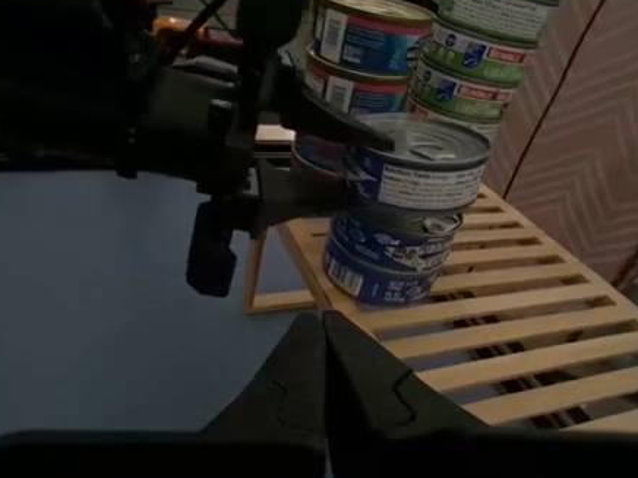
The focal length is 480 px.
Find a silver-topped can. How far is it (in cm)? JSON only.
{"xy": [420, 179], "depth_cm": 27.9}
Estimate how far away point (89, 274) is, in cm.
55.7
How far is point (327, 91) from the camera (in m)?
0.358
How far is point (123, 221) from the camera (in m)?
0.644
